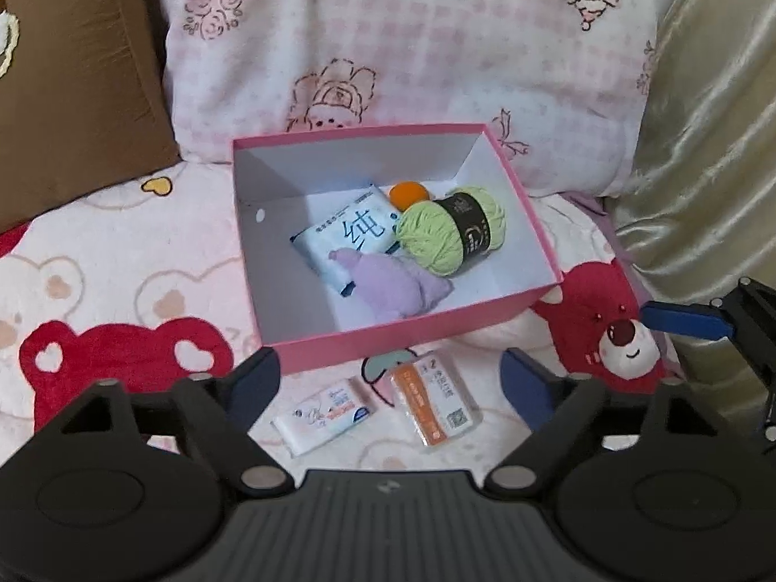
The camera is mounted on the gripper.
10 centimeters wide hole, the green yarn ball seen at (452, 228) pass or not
yep

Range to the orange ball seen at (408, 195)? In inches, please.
19.0 inches.

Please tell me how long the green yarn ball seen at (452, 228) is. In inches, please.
4.6 inches end to end.

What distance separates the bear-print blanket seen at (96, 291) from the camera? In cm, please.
37.8 centimeters from the camera.

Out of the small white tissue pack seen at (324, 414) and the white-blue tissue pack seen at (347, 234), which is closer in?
The small white tissue pack, by the look of it.

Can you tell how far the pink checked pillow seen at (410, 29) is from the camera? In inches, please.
I'd estimate 16.2 inches.

